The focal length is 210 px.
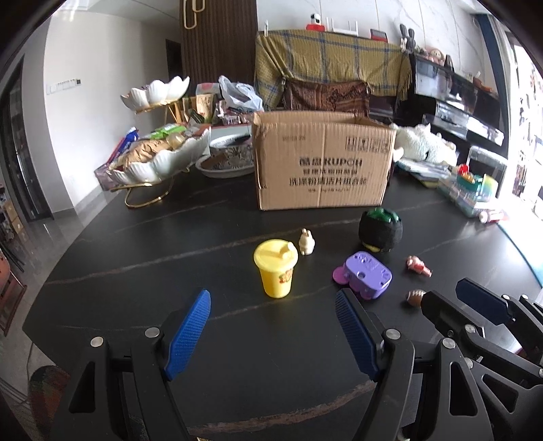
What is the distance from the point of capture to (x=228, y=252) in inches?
11.33

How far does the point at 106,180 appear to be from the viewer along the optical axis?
63.89 inches

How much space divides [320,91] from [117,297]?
1.697 meters

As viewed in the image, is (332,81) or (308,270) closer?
(308,270)

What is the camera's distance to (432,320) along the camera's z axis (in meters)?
0.095

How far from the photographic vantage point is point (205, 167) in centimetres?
50.7

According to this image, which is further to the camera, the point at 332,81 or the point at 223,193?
the point at 332,81

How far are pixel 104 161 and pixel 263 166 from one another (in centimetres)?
248.2

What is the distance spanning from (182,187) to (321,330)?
0.444 metres

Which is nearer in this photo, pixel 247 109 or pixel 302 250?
pixel 302 250

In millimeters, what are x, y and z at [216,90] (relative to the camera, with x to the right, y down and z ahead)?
(-457, -1195, 1371)

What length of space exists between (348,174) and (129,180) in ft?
1.373

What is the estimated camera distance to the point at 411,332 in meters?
0.173

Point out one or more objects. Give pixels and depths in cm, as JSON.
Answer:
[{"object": "open cardboard box", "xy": [322, 163], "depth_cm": 30.5}, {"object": "tiny brown football", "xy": [416, 298], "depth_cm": 18.9}, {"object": "bowl", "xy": [229, 161], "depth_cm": 48.3}, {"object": "purple toy", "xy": [368, 274], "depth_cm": 21.2}, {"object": "yellow lidded cup", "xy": [276, 268], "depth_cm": 19.1}, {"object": "white petal-shaped snack stand", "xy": [160, 159], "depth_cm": 33.5}]

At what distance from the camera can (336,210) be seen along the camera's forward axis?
356mm

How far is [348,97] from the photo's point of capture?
1.296 meters

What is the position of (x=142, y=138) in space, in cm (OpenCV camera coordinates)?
(-30.2, -22.9, 38.2)

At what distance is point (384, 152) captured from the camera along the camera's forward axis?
290mm
